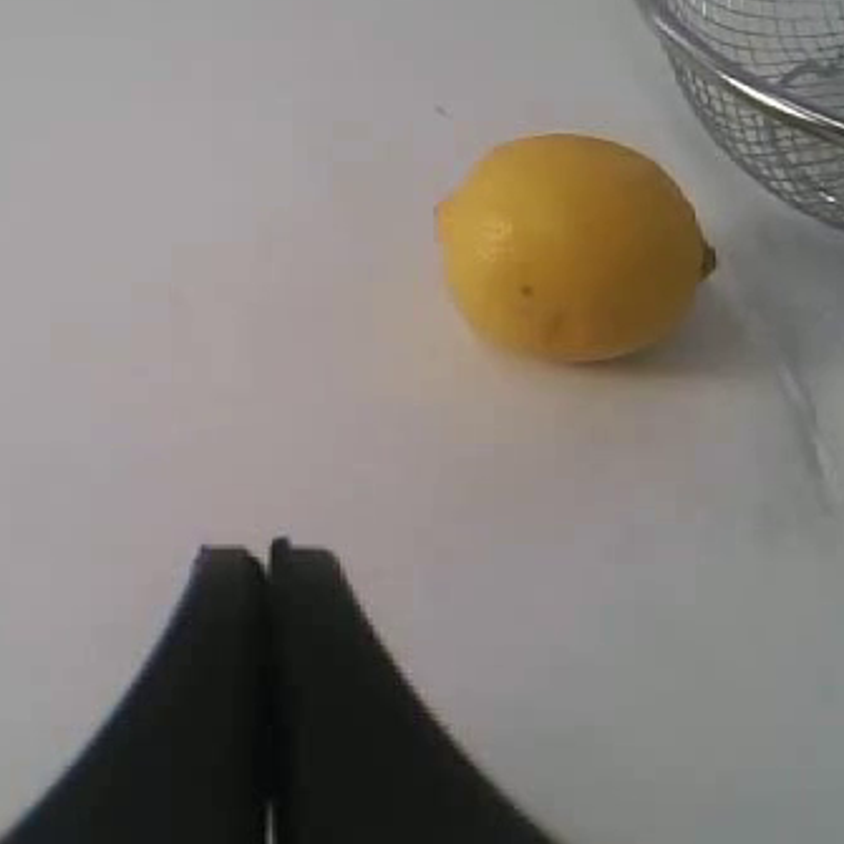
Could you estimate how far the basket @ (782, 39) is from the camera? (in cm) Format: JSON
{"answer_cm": 40.7}
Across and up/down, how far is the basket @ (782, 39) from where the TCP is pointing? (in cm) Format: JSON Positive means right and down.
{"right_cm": 17.2, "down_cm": -1.1}
